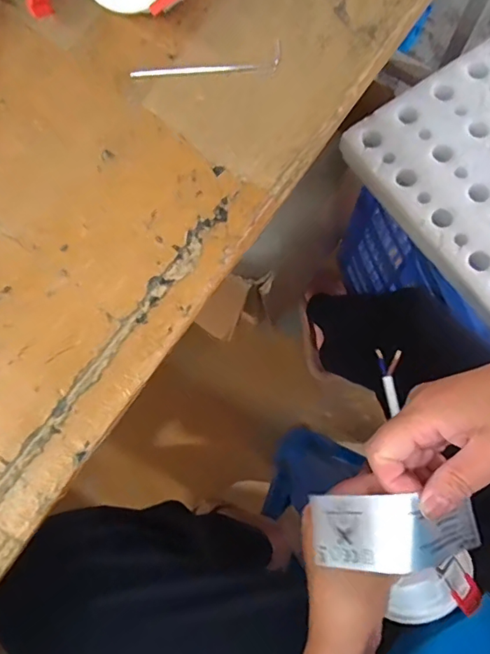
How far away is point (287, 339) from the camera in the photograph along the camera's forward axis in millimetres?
990

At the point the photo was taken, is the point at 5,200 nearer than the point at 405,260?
Yes

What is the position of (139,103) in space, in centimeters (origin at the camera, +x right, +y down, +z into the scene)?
(-6.0, -12.7, 27.9)

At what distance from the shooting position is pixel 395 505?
0.910 feet

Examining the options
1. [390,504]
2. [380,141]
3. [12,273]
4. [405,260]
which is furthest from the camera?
[405,260]

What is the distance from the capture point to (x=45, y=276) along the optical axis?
251 millimetres

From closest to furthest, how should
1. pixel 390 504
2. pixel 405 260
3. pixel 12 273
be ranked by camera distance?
pixel 12 273 → pixel 390 504 → pixel 405 260

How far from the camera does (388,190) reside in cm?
62.3

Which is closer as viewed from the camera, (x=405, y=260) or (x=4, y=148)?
(x=4, y=148)

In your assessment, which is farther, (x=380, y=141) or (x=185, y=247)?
(x=380, y=141)

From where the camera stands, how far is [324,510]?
0.991 ft

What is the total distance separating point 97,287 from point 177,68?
0.138m

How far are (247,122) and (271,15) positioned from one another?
0.072 meters

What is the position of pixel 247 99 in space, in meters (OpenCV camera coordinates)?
(0.001, -0.128, 0.275)

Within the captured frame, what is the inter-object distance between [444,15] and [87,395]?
136.1 centimetres

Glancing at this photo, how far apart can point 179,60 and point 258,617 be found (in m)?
0.394

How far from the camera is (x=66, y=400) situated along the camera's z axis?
0.231 meters

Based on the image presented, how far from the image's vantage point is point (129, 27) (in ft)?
0.946

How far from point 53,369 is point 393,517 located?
0.201 meters

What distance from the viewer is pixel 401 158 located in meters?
0.630

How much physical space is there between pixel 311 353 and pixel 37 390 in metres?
0.800

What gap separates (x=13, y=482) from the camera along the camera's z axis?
0.222m

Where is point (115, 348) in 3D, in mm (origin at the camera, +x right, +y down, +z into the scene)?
(-63, 10, 240)
